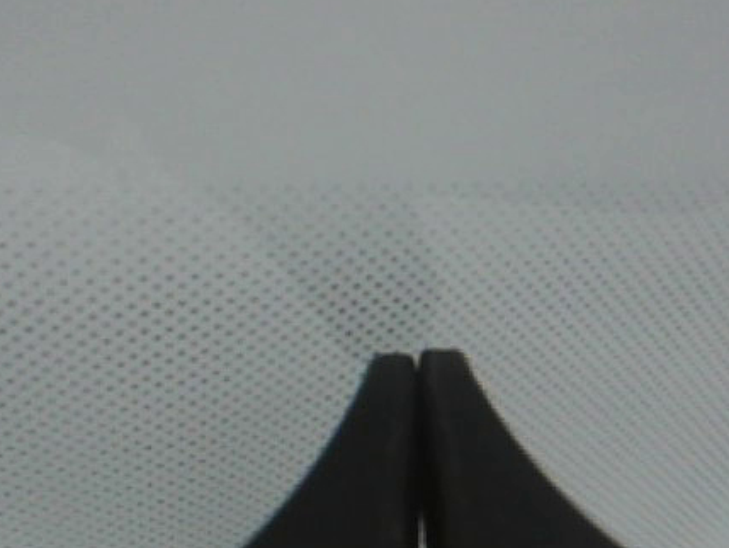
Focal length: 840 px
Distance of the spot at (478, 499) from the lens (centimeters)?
The estimated depth of the spot at (478, 499) from the camera is 8.1 centimeters.
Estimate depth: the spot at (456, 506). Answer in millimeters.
The camera sees the spot at (456, 506) at a depth of 81 millimeters.
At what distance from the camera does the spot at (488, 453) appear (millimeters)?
The spot at (488, 453) lies at roughly 90 millimeters from the camera.
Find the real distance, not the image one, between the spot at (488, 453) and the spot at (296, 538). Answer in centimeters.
The distance separating the spot at (488, 453) and the spot at (296, 538) is roughly 2.3 centimeters.
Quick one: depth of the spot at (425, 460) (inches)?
In camera coordinates, the spot at (425, 460) has a depth of 3.8 inches.
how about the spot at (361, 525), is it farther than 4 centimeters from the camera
yes
